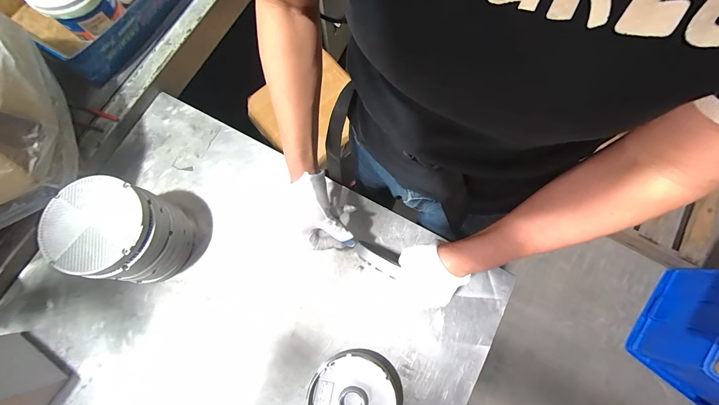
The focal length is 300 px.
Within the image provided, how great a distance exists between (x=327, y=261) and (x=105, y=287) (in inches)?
15.72

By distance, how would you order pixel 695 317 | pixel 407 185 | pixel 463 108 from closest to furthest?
pixel 463 108 → pixel 407 185 → pixel 695 317

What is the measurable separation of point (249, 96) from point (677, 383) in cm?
180.3

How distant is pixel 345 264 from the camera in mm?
554

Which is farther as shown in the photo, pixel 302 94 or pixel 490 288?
pixel 490 288

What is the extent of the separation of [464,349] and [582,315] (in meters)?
1.099

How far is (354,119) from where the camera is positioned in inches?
16.79

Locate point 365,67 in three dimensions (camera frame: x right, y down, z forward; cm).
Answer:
(0.6, -13.8, 30.9)

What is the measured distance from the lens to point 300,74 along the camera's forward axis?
0.379m

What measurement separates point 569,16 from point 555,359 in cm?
151.5

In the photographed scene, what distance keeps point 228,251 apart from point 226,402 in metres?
0.261

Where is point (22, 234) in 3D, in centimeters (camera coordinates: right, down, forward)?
(-63.5, 6.0, 57.1)

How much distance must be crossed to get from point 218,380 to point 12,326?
1.308 ft

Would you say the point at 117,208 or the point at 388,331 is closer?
the point at 117,208

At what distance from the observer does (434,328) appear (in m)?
0.534

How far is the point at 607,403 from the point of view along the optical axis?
1.200m

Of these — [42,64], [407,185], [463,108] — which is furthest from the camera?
[42,64]

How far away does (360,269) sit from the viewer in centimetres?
55.2

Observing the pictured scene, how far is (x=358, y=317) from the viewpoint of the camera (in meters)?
0.546

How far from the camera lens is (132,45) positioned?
24.89 inches

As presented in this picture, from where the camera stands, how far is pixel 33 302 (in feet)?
1.832

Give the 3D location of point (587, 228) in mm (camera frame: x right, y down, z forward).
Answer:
(217, 25, 289)

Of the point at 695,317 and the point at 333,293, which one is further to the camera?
the point at 695,317
